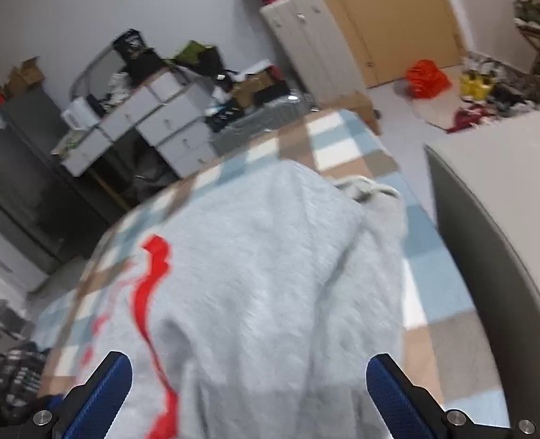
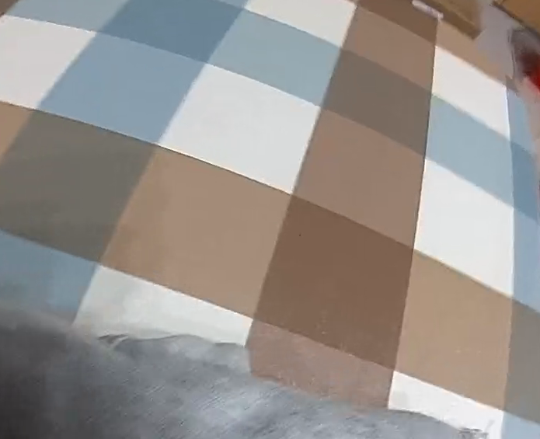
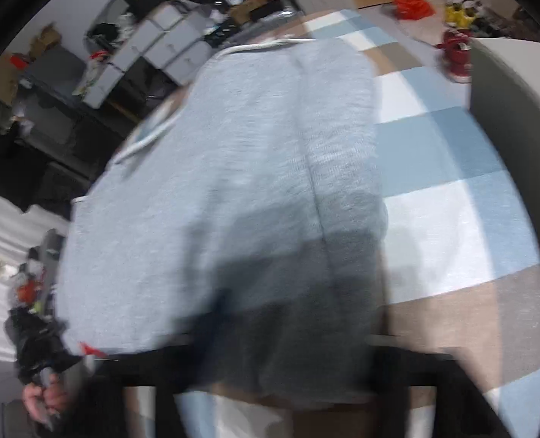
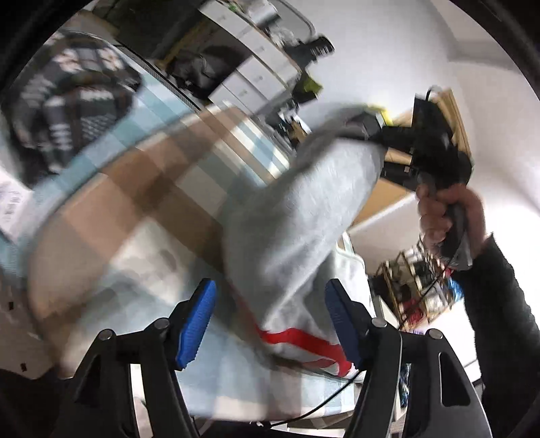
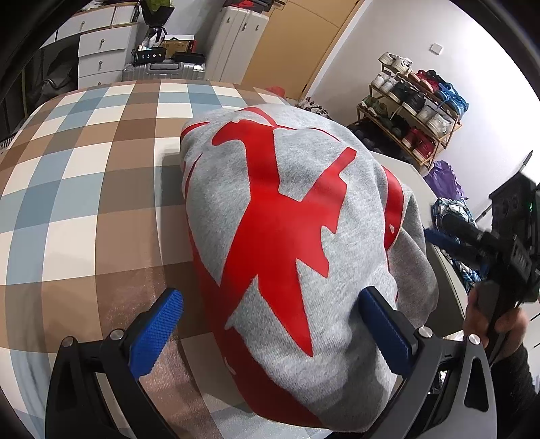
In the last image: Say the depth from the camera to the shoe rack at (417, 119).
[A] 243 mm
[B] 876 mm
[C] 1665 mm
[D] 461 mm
[B] 876 mm

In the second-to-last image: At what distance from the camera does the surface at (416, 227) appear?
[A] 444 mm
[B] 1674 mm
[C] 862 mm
[B] 1674 mm

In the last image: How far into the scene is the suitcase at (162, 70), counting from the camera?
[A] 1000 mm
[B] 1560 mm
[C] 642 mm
[C] 642 mm

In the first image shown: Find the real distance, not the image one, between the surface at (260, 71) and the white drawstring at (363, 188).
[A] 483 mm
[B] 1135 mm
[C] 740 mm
[B] 1135 mm

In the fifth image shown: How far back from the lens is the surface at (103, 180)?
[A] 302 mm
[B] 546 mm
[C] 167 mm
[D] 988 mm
[C] 167 mm

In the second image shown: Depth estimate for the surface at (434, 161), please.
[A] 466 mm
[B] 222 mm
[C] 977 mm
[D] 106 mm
[B] 222 mm

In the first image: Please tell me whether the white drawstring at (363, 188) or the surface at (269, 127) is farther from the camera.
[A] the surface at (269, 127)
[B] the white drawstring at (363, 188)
[A] the surface at (269, 127)

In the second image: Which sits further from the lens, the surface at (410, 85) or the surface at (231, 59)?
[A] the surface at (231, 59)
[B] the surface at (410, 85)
[B] the surface at (410, 85)

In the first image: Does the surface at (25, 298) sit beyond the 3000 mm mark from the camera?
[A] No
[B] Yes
[A] No

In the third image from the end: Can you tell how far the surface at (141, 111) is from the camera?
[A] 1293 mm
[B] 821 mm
[A] 1293 mm

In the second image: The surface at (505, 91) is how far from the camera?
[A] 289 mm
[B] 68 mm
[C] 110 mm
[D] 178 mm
[A] 289 mm

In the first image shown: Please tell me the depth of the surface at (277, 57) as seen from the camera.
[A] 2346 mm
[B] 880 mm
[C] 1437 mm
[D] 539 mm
[C] 1437 mm

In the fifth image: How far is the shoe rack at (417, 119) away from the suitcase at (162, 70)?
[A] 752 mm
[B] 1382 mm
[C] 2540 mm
[B] 1382 mm

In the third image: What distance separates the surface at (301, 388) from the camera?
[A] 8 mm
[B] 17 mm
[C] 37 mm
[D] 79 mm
[D] 79 mm

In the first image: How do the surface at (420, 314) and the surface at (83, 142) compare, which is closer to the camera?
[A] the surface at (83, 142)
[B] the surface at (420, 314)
[B] the surface at (420, 314)

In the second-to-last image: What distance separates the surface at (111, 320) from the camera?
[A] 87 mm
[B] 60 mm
[A] 87 mm

